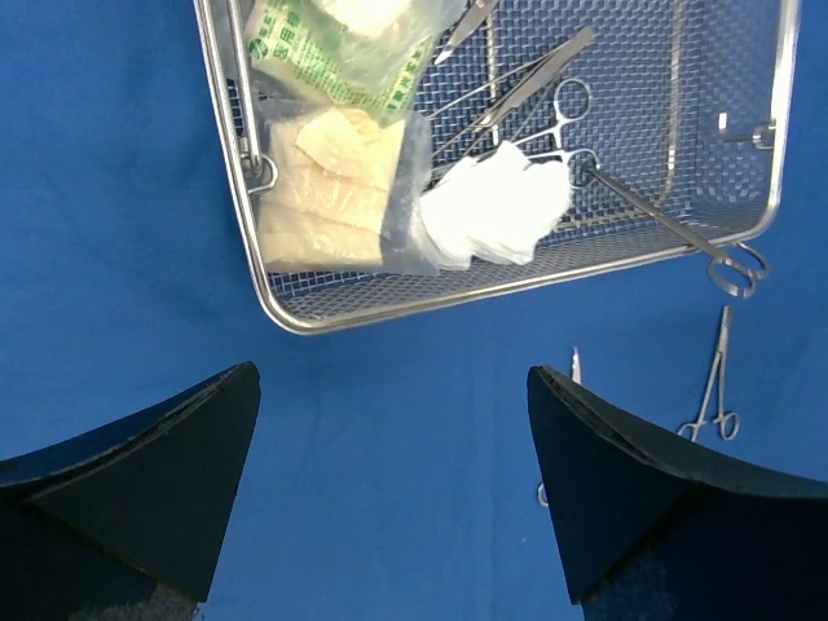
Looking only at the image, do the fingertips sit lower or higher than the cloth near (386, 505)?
In the image, the fingertips appear higher than the cloth near (386, 505).

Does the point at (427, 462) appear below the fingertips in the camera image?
Yes.

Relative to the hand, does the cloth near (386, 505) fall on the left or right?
Easy: left.

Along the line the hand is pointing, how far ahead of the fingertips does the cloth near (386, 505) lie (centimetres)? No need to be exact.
Looks like 4cm.

